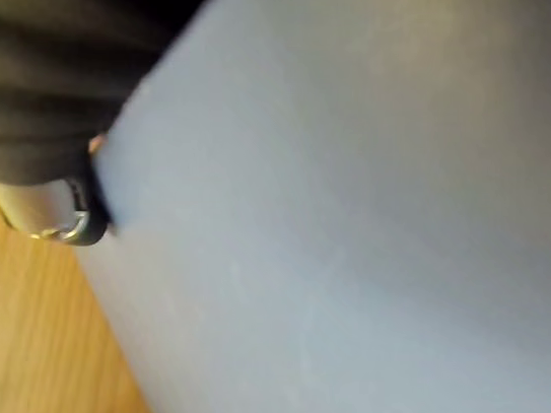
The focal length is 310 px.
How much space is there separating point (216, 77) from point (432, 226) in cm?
5.7

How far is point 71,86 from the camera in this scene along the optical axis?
62 mm

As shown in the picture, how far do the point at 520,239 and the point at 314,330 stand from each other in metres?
0.04

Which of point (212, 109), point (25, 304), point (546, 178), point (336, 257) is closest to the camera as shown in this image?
point (546, 178)

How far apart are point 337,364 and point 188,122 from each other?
0.06m

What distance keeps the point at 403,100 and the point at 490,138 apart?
1.9 centimetres

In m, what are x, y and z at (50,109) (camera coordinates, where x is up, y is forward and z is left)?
(0.021, 0.068, 0.048)

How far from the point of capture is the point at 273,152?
6.2 centimetres

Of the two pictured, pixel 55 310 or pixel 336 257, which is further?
pixel 55 310

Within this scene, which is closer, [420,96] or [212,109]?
[420,96]

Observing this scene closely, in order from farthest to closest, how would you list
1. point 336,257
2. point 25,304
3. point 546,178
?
point 25,304, point 336,257, point 546,178

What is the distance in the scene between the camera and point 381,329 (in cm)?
5.2

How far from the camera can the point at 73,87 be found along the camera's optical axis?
0.06 m

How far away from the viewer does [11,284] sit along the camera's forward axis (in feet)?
0.79

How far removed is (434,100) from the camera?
0.04 m

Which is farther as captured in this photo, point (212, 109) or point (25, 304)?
point (25, 304)

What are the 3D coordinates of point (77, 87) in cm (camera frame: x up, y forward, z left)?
(2.3, 6.2, 3.9)

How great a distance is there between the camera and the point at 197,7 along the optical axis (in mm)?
48

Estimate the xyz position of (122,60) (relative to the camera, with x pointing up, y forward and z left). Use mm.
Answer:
(25, 55, 26)

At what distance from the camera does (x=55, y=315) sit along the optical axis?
25.9cm

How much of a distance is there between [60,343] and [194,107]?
28.3 cm

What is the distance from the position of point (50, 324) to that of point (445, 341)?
0.31 m

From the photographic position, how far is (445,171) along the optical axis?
38 mm
